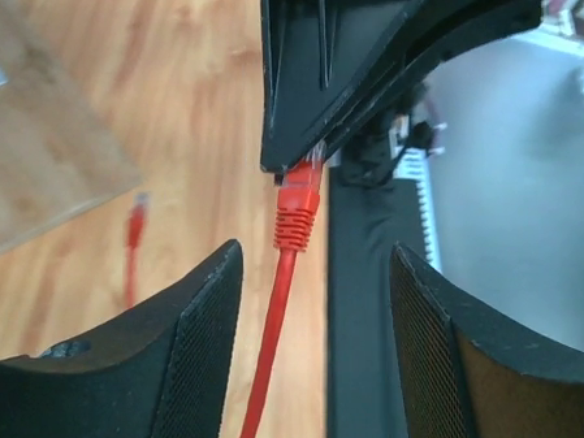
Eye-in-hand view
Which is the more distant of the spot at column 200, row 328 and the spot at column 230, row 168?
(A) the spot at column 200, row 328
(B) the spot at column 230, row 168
(B) the spot at column 230, row 168
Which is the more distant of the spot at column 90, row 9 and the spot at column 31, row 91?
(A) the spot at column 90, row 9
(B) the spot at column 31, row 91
(A) the spot at column 90, row 9
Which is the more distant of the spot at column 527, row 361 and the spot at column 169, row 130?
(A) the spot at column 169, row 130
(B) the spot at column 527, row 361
(A) the spot at column 169, row 130
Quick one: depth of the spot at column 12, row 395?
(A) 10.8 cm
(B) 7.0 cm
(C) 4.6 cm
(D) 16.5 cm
(C) 4.6 cm
